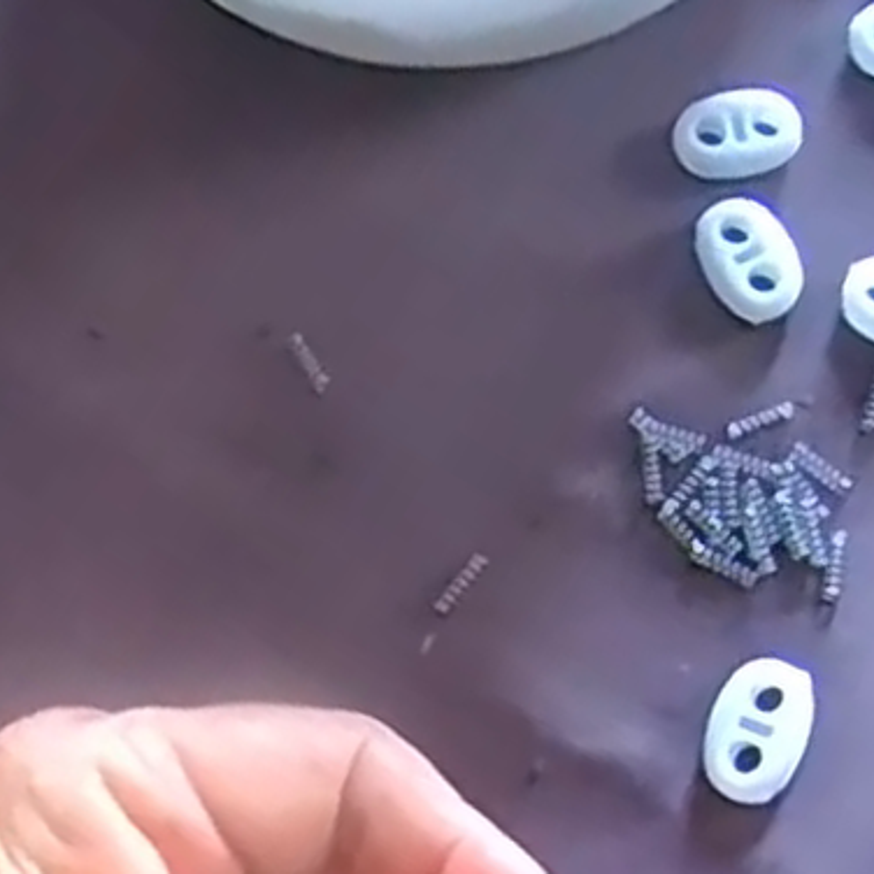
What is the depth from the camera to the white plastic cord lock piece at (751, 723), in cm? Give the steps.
Edges: (758, 657), (758, 806)
Physical span across the view: about 2.4 cm
Span in the image = 806 - 657 = 149 px
Focal length: about 1530 px
Distance = focal length * physical span / span in the image = 1530 * 2.4 / 149 = 24.6 cm
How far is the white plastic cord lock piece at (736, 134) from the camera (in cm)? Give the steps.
Edges: (670, 135), (803, 135)
Physical span across the view: about 2.4 cm
Span in the image = 803 - 670 = 133 px
Distance = focal length * physical span / span in the image = 1530 * 2.4 / 133 = 27.6 cm
